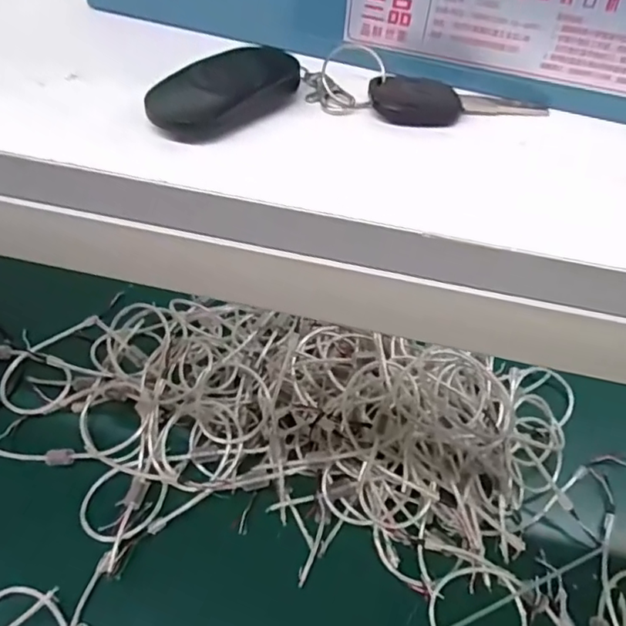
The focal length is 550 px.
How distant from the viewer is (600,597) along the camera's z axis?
1.654 ft

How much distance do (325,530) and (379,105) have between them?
16.83 inches

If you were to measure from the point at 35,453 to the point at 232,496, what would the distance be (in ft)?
0.672

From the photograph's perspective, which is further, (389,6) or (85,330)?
(85,330)

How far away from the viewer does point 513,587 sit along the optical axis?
499 mm

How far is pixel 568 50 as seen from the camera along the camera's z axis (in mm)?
215

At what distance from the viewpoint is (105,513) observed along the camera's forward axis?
20.80 inches

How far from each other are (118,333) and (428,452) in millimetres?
367

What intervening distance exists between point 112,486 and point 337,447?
22.3 centimetres

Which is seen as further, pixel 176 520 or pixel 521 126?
pixel 176 520

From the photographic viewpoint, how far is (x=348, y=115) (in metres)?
0.218

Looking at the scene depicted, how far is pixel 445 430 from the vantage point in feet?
1.704

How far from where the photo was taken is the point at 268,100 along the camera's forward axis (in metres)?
0.211

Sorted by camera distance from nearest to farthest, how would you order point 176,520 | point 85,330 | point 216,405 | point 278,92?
point 278,92, point 176,520, point 216,405, point 85,330

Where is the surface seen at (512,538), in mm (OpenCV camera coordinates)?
(188, 213, 521)

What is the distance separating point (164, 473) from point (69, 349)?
22.3cm

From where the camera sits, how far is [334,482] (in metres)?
0.543

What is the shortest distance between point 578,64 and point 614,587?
48.6 centimetres

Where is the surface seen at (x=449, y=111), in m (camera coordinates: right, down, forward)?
(0.054, -0.079, 0.217)

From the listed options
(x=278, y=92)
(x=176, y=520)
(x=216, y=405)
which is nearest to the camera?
(x=278, y=92)

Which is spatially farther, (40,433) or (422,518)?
(40,433)

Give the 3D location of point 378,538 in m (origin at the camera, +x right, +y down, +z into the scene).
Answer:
(0.061, 0.212, 0.519)

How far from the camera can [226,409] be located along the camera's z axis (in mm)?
573
